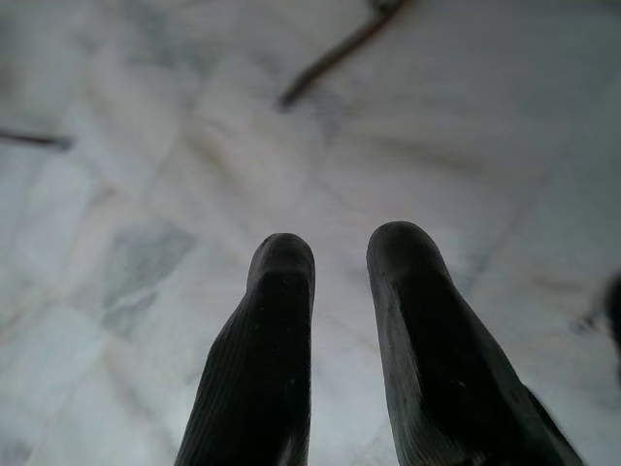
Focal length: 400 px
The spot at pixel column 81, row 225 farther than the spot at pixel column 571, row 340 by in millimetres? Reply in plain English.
Looks like 239 mm.

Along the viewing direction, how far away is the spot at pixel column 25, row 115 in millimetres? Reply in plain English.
861 mm from the camera.

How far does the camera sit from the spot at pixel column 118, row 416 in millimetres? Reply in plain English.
Maybe 771 mm.

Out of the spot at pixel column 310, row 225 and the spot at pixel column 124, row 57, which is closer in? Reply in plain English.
The spot at pixel column 310, row 225 is the nearer one.

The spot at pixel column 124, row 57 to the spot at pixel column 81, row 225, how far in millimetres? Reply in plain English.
That's roughly 362 mm.

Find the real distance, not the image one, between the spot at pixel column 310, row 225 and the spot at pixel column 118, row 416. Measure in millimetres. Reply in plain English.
roughly 537 mm

